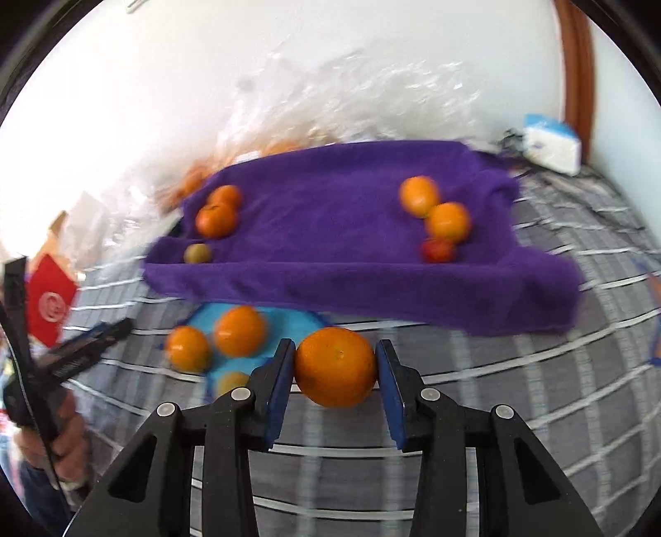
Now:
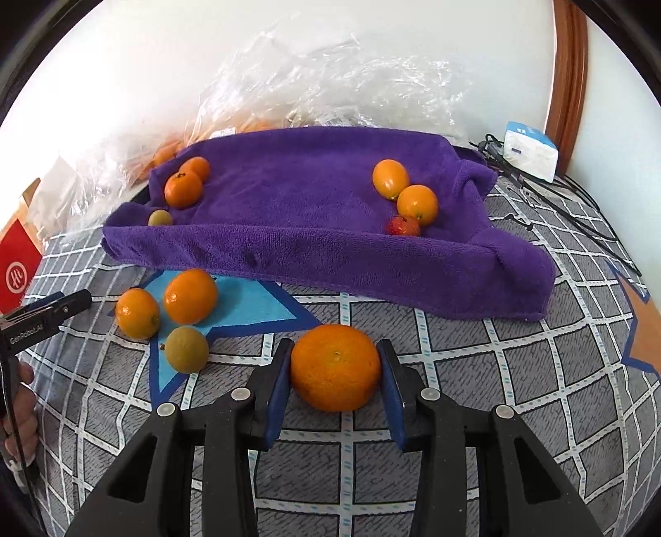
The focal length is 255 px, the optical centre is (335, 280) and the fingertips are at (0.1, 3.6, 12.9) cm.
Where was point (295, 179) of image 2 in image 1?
[328, 202]
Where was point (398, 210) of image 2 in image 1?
[430, 230]
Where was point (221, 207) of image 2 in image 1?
[257, 236]
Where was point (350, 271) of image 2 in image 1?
[390, 299]
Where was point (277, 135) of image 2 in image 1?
[303, 156]
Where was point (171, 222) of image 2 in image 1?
[210, 255]
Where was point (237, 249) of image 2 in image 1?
[279, 284]
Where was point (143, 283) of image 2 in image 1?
[190, 316]
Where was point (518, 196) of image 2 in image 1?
[542, 197]
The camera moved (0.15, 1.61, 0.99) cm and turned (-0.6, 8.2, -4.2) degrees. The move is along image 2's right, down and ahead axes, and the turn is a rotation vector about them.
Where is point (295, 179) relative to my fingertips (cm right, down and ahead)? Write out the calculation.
In image 1: (328, 202)
Lens distortion: too large to triangulate
Estimated depth ≈ 23.8 cm
Right of the camera ≈ -4.0 cm
Down from the camera ≈ -10.1 cm
From the fingertips = (right, down, depth) - fingertips = (-4.0, -10.1, 23.8) - (0.1, 3.6, 12.9) = (-4.1, -13.7, 10.9) cm
Would the fingertips close on that exact spot? no
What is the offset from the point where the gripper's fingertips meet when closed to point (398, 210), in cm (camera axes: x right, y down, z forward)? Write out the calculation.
In image 1: (430, 230)
Lens distortion: small
Corrected for the turn = (430, 230) rotated by (0.6, -8.2, 4.2) degrees = (394, 235)
Parallax in y = 235 - 210 = 25 px
Pixels from centre = 235 - 280 = -45 px
Depth = (focal length · move down - pixels from centre · move ahead) / parallax = (255 · 1.61 - (-45) · 0.99) / 25 = (410.55 - (-44.55)) / 25 = 455.1 / 25 = 18.2 cm
Right of the camera ≈ 4.6 cm
Down from the camera ≈ -5.3 cm
From the fingertips = (right, down, depth) - fingertips = (4.6, -5.3, 18.2) - (0.1, 3.6, 12.9) = (4.5, -8.9, 5.3) cm
Would the fingertips close on that exact spot? no
